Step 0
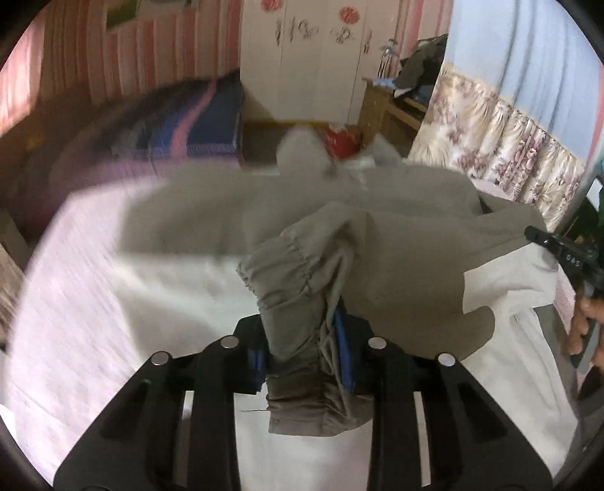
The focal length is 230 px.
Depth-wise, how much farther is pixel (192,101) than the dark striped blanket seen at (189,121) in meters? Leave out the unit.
0.29

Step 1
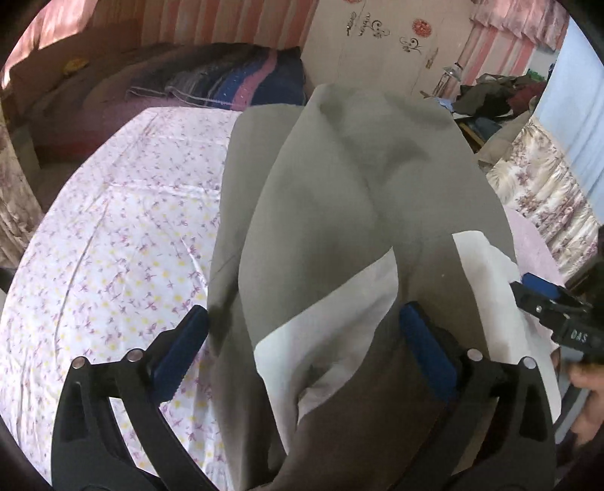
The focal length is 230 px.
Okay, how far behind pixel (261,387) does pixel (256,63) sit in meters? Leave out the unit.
1.12

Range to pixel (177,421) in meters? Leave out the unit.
0.08

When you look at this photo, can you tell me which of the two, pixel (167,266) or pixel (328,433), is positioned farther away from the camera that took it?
pixel (167,266)

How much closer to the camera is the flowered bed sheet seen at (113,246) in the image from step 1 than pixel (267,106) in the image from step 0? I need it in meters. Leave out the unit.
1.94

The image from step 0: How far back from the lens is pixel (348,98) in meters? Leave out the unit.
2.14

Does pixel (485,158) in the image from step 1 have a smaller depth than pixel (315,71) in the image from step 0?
Yes

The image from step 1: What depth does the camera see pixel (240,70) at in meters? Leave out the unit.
1.05

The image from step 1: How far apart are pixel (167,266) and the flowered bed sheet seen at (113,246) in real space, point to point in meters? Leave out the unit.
0.05

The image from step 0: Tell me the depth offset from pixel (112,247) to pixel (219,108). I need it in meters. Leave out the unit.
0.94

